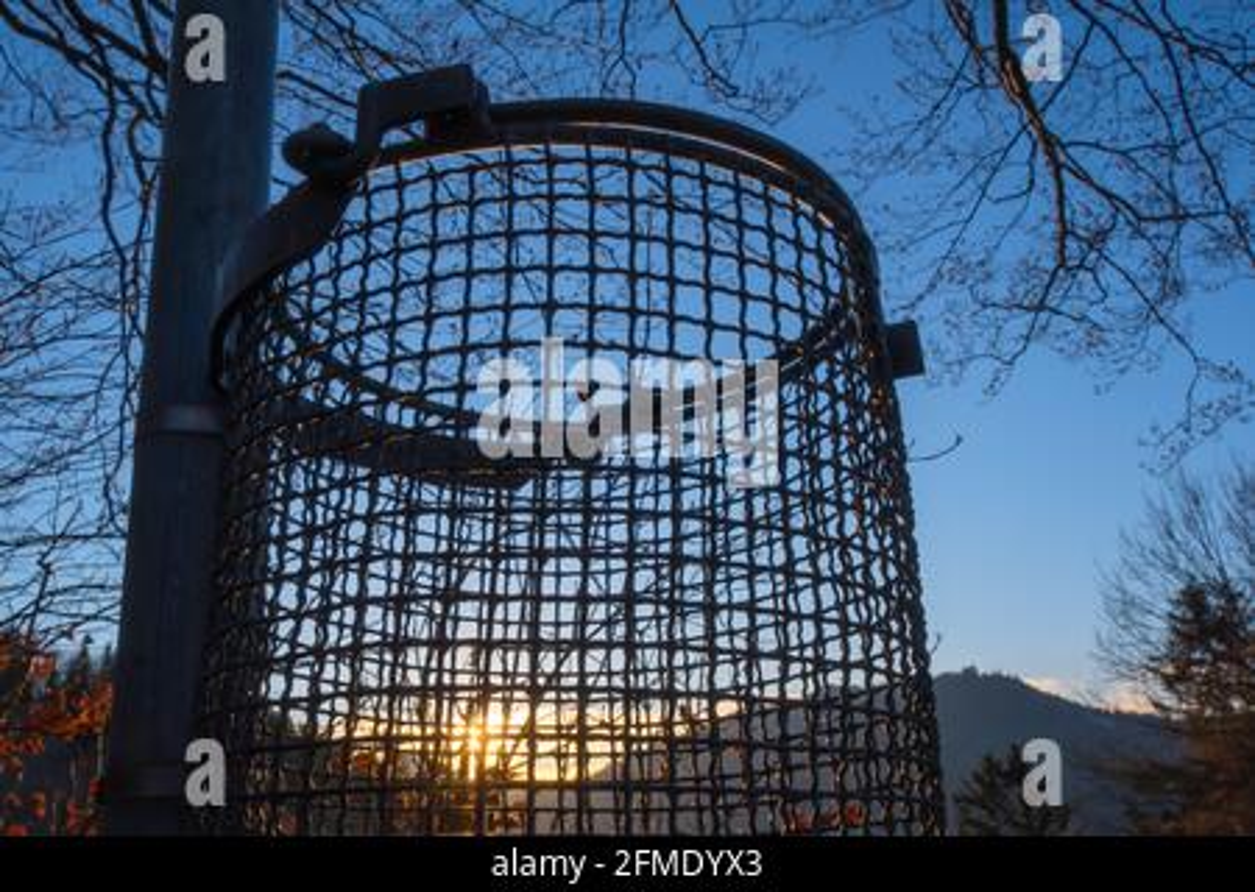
<question>depth from camera for the spot at pixel (x=464, y=112)
A) 1465 millimeters
B) 905 millimeters
C) 3838 millimeters
D) 2371 millimeters</question>
<answer>B</answer>
<question>please estimate depth for the metal clamp located at (x=386, y=115)
A) 96 millimeters
B) 905 millimeters
C) 429 millimeters
D) 203 millimeters</question>
<answer>B</answer>
<question>Measure the metal clamp located at (x=386, y=115) to the spot at pixel (x=879, y=408), straight line.
A) 2041 millimeters
B) 277 millimeters
C) 1049 millimeters
D) 539 millimeters</question>
<answer>B</answer>
